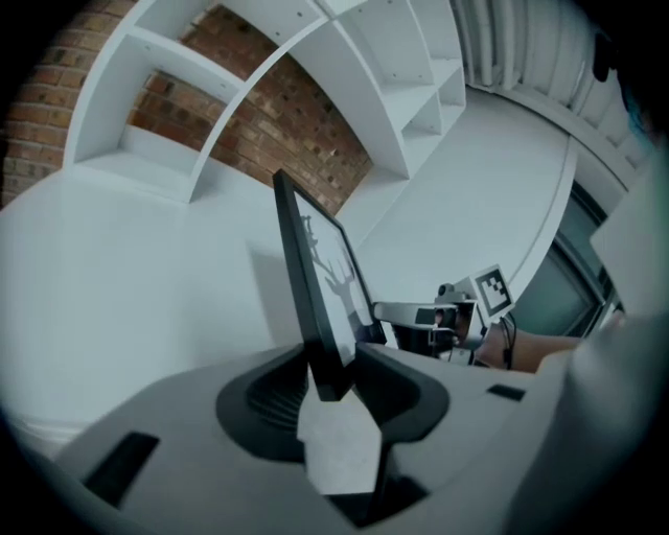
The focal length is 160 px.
Between point (399,366) and point (474,289), what's closest to the camera?
Point (399,366).

Range to point (459,262) (centimeters)?
74.4 cm.

Point (356,234) closer than point (430,317)? (Y/N)
N.

Tell me the distance from the viewpoint to point (287,231). In centimeters, please.
12.4 cm.

Q: distance between point (287,231) and point (464,253) (centimeters)?
98.6 cm.

the depth at point (464,253) (centimeters)?
73.2 cm.

